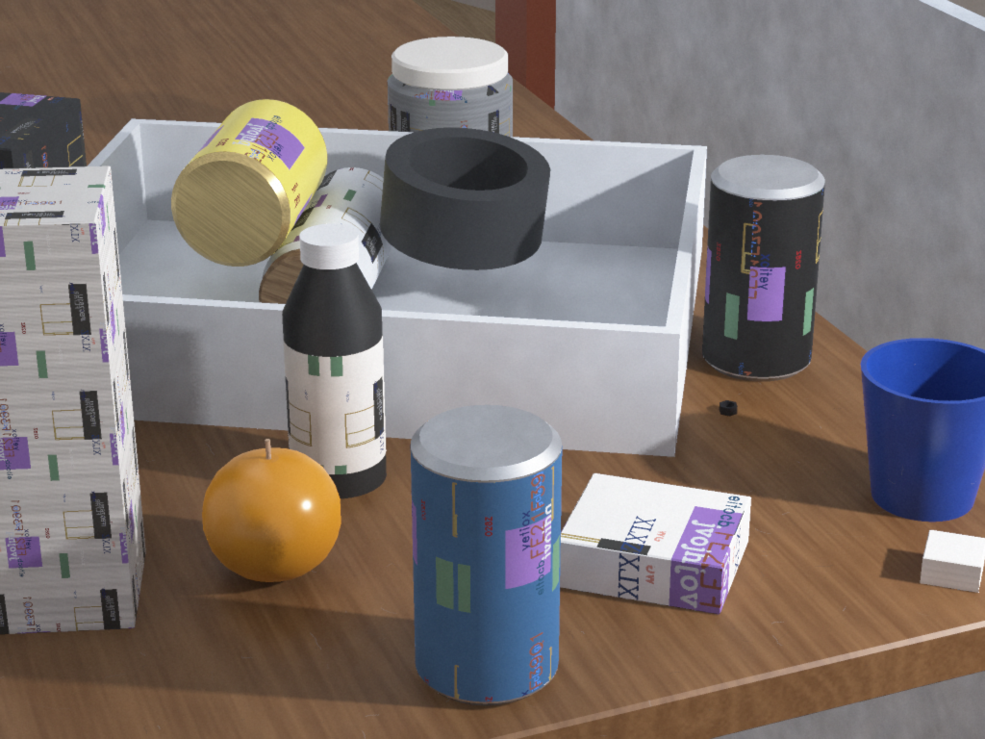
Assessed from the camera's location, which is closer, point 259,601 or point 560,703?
point 560,703

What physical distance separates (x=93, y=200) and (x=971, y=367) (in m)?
0.47

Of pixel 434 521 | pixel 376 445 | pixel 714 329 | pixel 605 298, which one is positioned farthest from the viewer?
pixel 605 298

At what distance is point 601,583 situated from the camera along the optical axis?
0.97 m

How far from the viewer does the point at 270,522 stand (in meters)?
0.95

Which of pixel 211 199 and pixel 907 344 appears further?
pixel 211 199

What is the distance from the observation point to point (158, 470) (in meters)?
1.08

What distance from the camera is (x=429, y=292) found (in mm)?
1292

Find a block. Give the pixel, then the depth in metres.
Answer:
[953, 561], 0.969 metres

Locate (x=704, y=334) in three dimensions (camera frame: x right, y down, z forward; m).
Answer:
(0.128, -0.021, 1.195)

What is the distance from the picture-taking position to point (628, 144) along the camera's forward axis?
4.376ft

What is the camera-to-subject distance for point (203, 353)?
1112 millimetres

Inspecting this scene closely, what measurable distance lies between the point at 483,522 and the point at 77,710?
8.13 inches

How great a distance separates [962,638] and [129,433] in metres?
0.41

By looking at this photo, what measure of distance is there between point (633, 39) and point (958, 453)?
1087 millimetres

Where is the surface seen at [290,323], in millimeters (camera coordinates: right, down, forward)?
(-104, -24, 1021)

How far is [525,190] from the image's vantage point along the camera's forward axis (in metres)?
1.22

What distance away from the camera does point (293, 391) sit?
1.04 m
